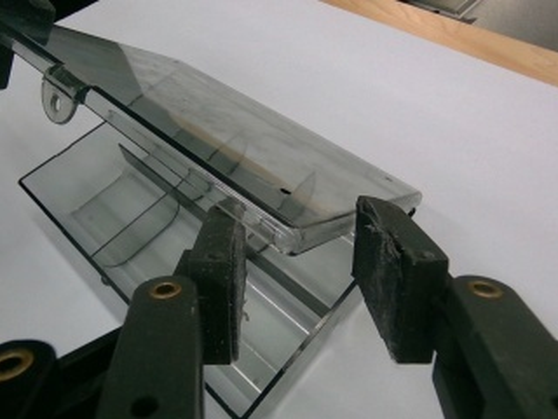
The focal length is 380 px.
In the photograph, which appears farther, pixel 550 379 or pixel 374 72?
pixel 374 72

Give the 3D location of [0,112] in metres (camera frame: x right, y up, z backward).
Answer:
(-0.244, 0.085, -0.325)

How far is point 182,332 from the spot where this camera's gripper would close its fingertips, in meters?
0.060

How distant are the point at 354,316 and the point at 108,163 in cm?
18.5

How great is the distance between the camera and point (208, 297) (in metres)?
0.073

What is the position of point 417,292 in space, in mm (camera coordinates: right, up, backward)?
(27, -16, -73)

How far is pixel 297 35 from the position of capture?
1.166 feet

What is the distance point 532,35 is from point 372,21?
1.440m

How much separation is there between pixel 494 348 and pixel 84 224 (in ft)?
0.813

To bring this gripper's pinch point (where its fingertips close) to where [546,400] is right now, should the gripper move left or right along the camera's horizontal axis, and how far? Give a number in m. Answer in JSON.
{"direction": "right", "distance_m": 0.027}

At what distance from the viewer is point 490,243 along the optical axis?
21.8cm

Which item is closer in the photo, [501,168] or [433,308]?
[433,308]

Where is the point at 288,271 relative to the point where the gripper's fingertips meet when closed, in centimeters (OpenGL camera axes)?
(-0.1, -2.9, -10.4)

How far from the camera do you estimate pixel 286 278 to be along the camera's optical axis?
8.41 inches

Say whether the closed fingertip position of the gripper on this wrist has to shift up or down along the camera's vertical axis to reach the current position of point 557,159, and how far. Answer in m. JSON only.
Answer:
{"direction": "up", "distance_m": 0.039}

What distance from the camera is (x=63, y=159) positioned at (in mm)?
223

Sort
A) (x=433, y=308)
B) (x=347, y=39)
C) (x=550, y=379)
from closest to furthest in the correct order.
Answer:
(x=550, y=379), (x=433, y=308), (x=347, y=39)

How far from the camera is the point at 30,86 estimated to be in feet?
1.131

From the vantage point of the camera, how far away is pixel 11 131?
308mm

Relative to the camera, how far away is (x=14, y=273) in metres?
0.230

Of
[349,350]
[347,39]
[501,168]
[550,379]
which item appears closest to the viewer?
[550,379]

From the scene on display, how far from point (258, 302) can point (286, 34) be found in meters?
0.266

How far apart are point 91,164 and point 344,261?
0.560 feet

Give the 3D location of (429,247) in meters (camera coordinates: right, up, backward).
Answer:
(0.030, -0.008, -0.077)

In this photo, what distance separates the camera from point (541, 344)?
2.22 inches

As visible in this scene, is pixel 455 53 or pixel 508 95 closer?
pixel 508 95
